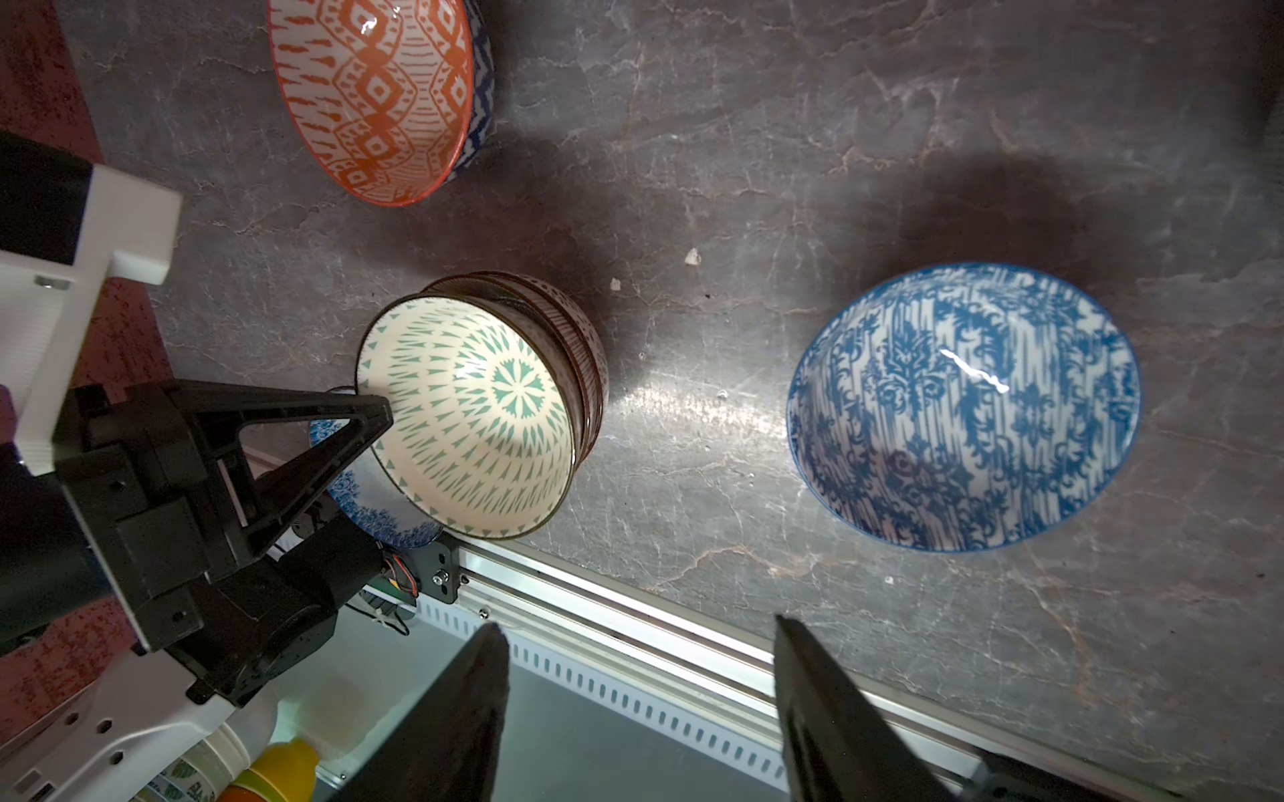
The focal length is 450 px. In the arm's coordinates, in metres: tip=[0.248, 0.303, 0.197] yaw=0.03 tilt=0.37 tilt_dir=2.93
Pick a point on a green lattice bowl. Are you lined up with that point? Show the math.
Green lattice bowl: at (475, 452)
Spot straight below the gripper: (751, 368)
Gap right in the image ≈ -0.141 m
Gap up in the image ≈ -0.043 m
Image right, in the arm's axes = (cos(yaw), sin(yaw)) = (cos(0.03), sin(0.03)) = (1.000, 0.030)
Image up, in the arm's axes = (-sin(yaw), cos(yaw)) = (-0.030, 1.000)
Move = gap right × image right + gap up × image up = -0.141 × (1.000, 0.030) + (-0.043) × (-0.030, 1.000) = (-0.140, -0.047) m
New position = tip + move = (0.248, 0.303) + (-0.140, -0.047) = (0.108, 0.256) m
Length of the move = √((-0.140)² + (-0.047)²) = 0.148 m
Lined up (within 0.02 m)? 0.148 ≥ 0.02, so no
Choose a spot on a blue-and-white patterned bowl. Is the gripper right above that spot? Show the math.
Blue-and-white patterned bowl: at (965, 391)
Spot straight below the gripper: (751, 368)
Gap right in the image ≈ 0.100 m
Gap up in the image ≈ 0.004 m
Image right, in the arm's axes = (cos(yaw), sin(yaw)) = (cos(0.03), sin(0.03)) = (1.000, 0.030)
Image up, in the arm's axes = (-sin(yaw), cos(yaw)) = (-0.030, 1.000)
Move = gap right × image right + gap up × image up = 0.100 × (1.000, 0.030) + 0.004 × (-0.030, 1.000) = (0.100, 0.007) m
New position = tip + move = (0.248, 0.303) + (0.100, 0.007) = (0.348, 0.310) m
Length of the move = √(0.100² + 0.007²) = 0.100 m
Lined up (within 0.02 m)? 0.100 ≥ 0.02, so no
